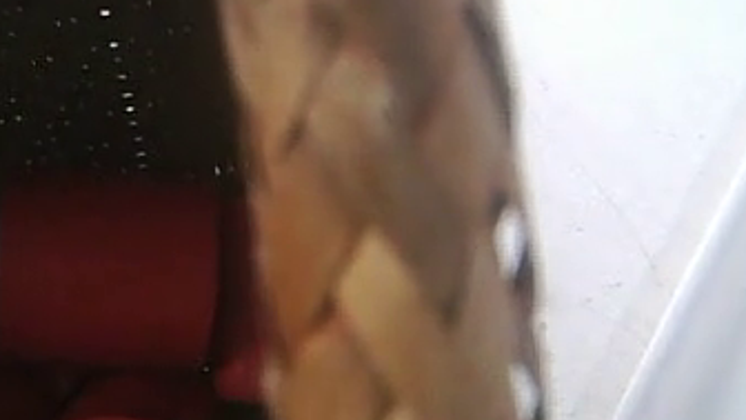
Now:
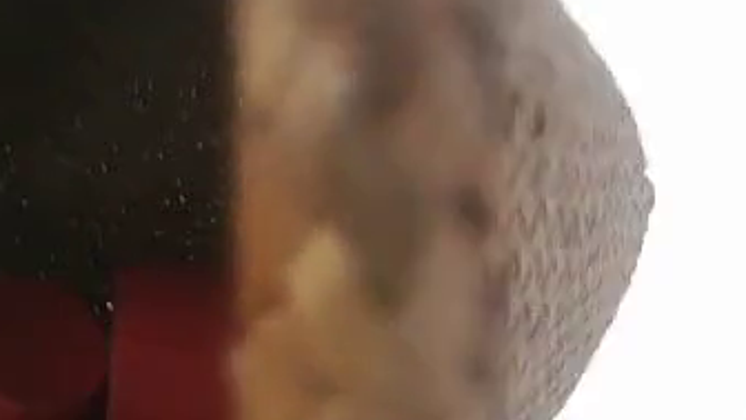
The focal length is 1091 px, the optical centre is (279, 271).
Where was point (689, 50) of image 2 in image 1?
out of view
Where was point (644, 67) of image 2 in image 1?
out of view
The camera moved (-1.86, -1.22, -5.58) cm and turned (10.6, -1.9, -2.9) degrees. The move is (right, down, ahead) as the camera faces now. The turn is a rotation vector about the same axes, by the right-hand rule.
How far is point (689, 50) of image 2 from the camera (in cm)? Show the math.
Same point in image 1: out of view, so can't triangulate
Depth ~ 55.0 cm
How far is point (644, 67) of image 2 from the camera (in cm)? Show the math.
Same point in image 1: out of view, so can't triangulate
Depth ~ 54.7 cm
